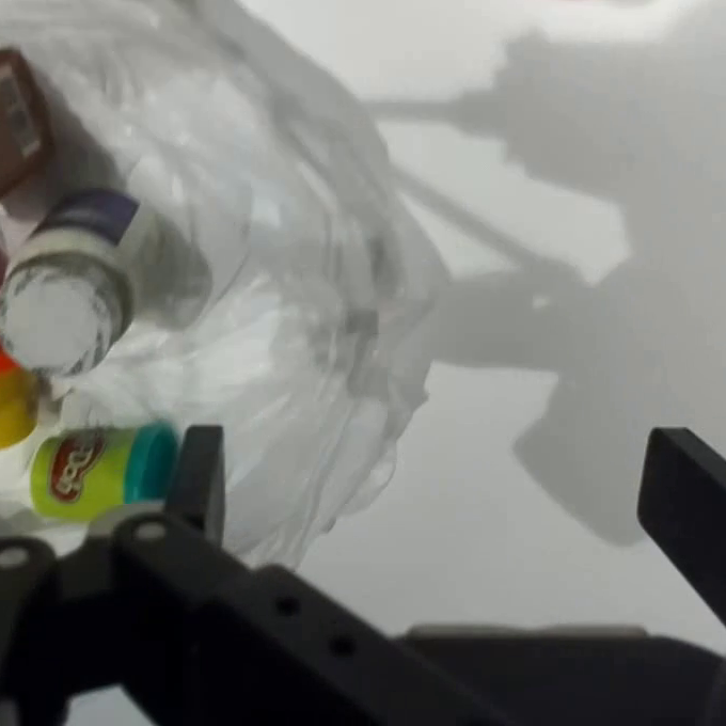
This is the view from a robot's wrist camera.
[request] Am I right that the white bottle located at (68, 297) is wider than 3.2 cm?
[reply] yes
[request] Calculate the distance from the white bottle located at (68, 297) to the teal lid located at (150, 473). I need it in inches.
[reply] 4.5
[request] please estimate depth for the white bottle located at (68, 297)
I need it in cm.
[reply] 25.3
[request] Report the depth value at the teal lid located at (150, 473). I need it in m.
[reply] 0.341
